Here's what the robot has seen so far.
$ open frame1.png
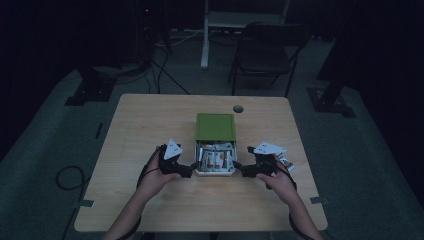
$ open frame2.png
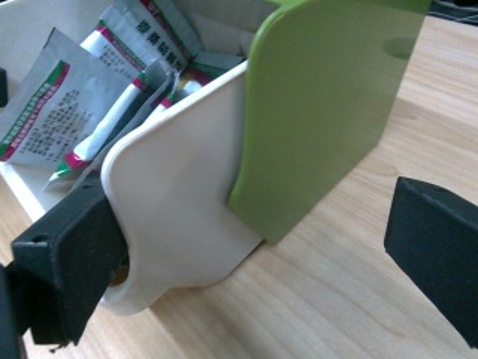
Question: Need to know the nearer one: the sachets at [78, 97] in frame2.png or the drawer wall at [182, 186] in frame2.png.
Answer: The drawer wall.

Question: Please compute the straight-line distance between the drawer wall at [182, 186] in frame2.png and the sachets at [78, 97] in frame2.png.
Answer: 9.4 cm.

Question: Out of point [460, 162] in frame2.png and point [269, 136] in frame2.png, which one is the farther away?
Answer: Point [460, 162] in frame2.png.

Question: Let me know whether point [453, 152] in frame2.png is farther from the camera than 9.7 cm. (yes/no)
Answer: Yes.

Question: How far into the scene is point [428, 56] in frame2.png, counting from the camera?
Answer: 31.5 cm.

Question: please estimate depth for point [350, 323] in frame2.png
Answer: 15.5 cm.

